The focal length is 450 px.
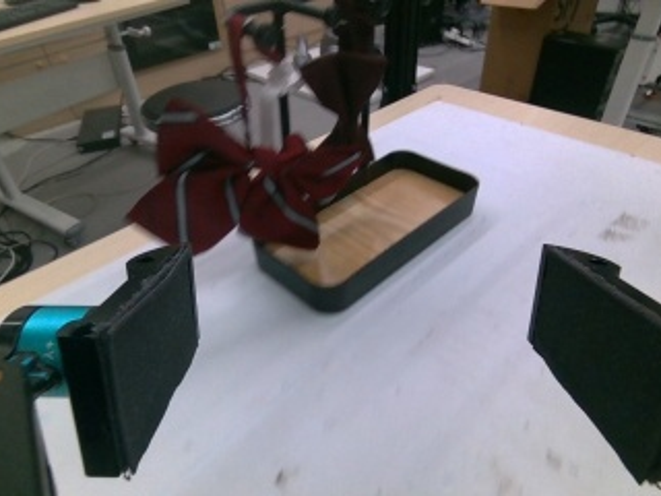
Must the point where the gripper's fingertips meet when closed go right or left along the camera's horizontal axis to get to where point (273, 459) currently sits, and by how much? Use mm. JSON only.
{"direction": "left", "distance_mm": 39}

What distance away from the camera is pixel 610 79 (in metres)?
1.85

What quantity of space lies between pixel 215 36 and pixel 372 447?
9.538 ft

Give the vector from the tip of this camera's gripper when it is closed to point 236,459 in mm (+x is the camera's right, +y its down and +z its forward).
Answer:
(-59, 111, 134)

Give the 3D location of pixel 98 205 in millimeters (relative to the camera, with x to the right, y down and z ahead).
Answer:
(-866, -158, 1644)

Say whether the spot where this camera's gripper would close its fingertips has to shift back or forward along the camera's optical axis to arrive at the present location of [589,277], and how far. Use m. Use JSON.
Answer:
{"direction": "back", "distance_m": 0.030}

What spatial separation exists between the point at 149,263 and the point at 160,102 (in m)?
1.35

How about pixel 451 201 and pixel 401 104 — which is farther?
pixel 401 104

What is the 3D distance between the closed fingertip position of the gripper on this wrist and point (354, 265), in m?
0.24

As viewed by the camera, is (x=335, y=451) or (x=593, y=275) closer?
(x=593, y=275)

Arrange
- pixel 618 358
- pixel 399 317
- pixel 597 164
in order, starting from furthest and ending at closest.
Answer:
pixel 597 164 > pixel 399 317 > pixel 618 358

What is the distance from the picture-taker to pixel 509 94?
7.274 feet

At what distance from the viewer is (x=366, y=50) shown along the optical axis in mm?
263

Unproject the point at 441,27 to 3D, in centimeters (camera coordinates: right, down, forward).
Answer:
(76.1, -152.0, 309.9)

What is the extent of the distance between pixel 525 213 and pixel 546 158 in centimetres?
11.9

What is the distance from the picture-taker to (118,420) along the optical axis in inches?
2.62

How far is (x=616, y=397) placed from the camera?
77mm

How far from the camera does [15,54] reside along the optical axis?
201.2 cm

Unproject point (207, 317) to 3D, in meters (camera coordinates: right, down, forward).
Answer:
(-0.092, 0.051, 0.331)

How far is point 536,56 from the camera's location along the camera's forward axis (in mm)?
2024

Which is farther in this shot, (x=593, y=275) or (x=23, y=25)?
(x=23, y=25)

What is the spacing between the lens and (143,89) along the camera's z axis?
2.48 m

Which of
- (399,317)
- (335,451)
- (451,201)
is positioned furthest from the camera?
(451,201)

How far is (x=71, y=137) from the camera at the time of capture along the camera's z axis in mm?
2129

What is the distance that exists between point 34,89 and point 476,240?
5.688 ft

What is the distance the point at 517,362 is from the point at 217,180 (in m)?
0.23

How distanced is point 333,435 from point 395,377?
0.180 ft
